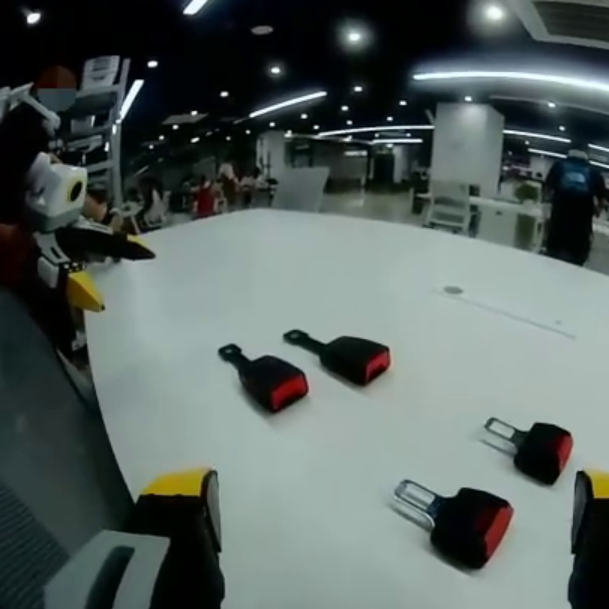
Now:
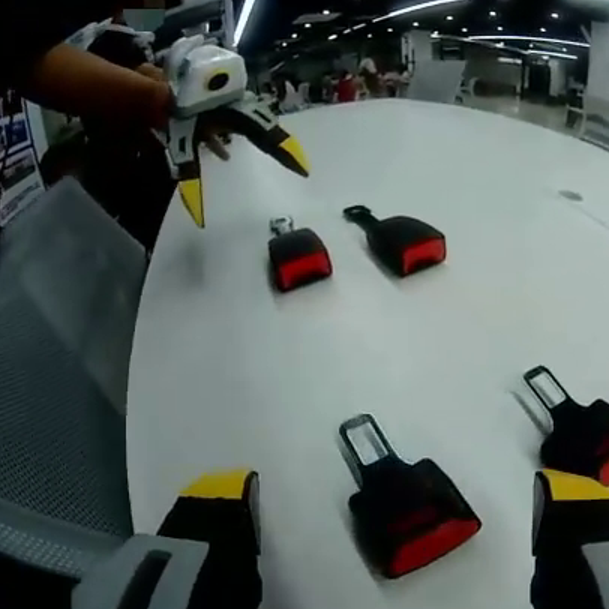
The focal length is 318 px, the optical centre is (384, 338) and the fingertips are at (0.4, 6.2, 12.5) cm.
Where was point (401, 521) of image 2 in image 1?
[475, 523]
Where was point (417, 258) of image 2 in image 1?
[373, 368]
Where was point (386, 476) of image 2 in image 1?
[446, 506]
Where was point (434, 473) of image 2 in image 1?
[470, 493]
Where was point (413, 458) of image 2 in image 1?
[451, 492]
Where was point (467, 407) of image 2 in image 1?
[457, 456]
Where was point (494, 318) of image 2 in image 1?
[443, 398]
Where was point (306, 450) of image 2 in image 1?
[370, 523]
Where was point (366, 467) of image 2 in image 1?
[430, 507]
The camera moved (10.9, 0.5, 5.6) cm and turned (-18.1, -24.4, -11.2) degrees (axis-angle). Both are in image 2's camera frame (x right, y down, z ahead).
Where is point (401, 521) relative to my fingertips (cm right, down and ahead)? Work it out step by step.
In image 1: (475, 523)
Lens distortion: noticeable, but triangulation still works here
Corrected for the turn = (475, 523) rotated by (18.1, 24.4, 11.2) degrees = (591, 457)
Parallax in x = 591 - 401 = 190 px
Pixels from centre = 591 - 384 = 207 px
Depth = (focal length · move right - pixels from centre · move ahead) / parallax = (318 · 10.9 - 207 · 5.6) / 190 = (3466.2 - 1159.2) / 190 = 2307 / 190 = 12.1 cm
Right of the camera ≈ 0.8 cm
Down from the camera ≈ 7.9 cm
Offset = (right, down, depth) - fingertips = (0.8, 7.9, 12.1) - (0.4, 6.2, 12.5) = (0.4, 1.7, -0.4) cm
Between the fingers? no
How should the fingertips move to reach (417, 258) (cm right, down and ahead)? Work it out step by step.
In image 1: (373, 368)
Lens distortion: small
Corrected for the turn = (373, 368) rotated by (18.1, 24.4, 11.2) degrees = (521, 275)
Parallax in x = 521 - 417 = 104 px
Pixels from centre = 521 - 384 = 137 px
Depth = (focal length · move right - pixels from centre · move ahead) / parallax = (318 · 10.9 - 137 · 5.6) / 104 = (3466.2 - 767.2) / 104 = 2699 / 104 = 26.0 cm
Right of the camera ≈ 2.8 cm
Down from the camera ≈ -6.7 cm
Offset = (right, down, depth) - fingertips = (2.8, -6.7, 26.0) - (0.4, 6.2, 12.5) = (2.4, -12.9, 13.5) cm
Between the fingers? no
